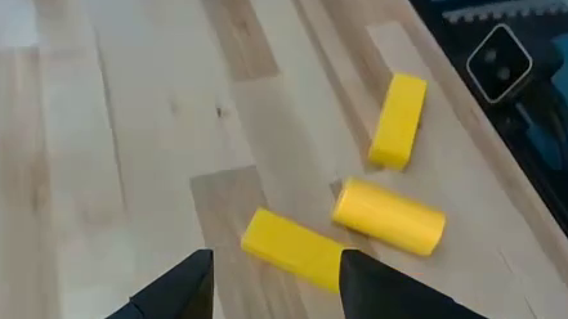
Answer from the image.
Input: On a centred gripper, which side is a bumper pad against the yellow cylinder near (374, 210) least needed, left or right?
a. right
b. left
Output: b.
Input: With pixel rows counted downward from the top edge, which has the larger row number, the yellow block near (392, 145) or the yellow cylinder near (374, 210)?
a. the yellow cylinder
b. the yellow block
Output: a.
